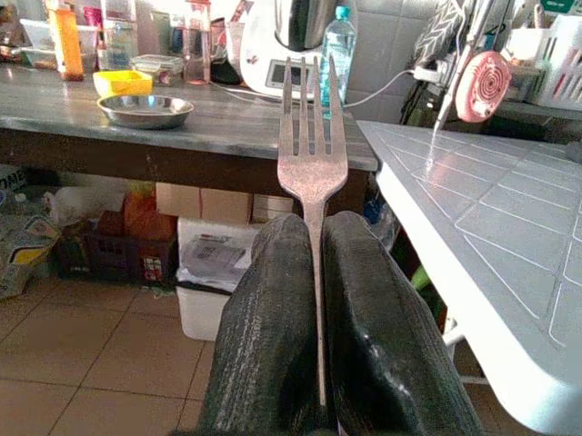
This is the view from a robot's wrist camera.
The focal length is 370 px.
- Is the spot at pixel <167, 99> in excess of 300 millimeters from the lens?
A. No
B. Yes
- B.
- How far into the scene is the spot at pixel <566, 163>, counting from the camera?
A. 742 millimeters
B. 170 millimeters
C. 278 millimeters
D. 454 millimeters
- A.
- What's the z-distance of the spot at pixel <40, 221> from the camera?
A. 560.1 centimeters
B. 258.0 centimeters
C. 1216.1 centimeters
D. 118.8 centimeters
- D.
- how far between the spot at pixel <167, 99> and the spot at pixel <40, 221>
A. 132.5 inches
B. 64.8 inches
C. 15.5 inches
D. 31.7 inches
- D.
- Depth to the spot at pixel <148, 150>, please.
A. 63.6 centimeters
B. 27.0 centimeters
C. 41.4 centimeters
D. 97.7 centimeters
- A.
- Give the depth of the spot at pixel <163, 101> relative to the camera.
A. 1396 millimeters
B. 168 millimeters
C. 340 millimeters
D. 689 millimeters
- D.
